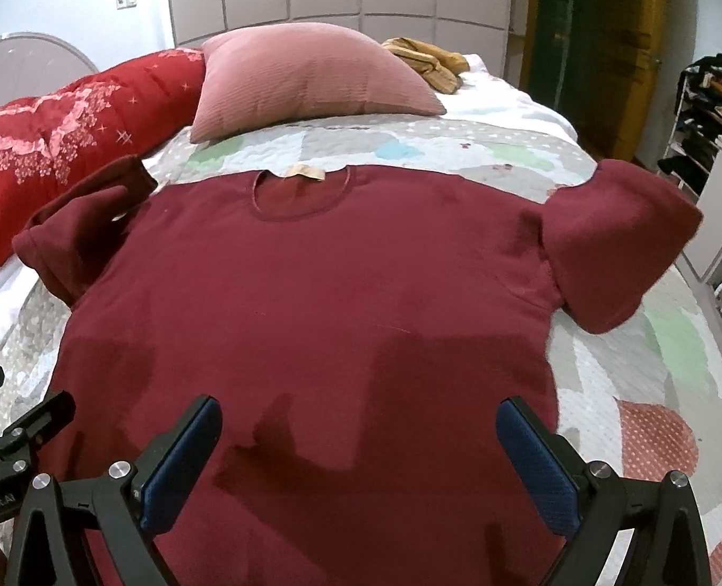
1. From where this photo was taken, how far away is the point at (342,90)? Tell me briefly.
Maybe 44.1 cm.
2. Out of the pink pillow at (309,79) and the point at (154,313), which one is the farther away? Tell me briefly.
Looks like the pink pillow at (309,79).
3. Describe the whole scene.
A dark red long-sleeved top is spread out on a bed with a patterned quilt, its sleeves folded up at the sides. A pink pillow, a shiny red pillow or cushion and a bunched yellow-brown cloth lie toward the head of the bed. Dark robot grippers with blue pads reach in from the bottom of the view, and a doorway and a rack of dark items are in the background.
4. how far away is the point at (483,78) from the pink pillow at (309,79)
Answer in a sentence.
That's roughly 69.1 cm.
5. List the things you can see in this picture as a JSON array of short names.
["dark red top", "bed", "patterned quilt", "pink pillow", "red patterned cushion", "yellow-brown cloth", "padded headboard", "robot grippers", "doorway", "rack of dark items"]
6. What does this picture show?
It shows a maroon top laid out on a bed, with robot grippers in front of it and pillows behind it.
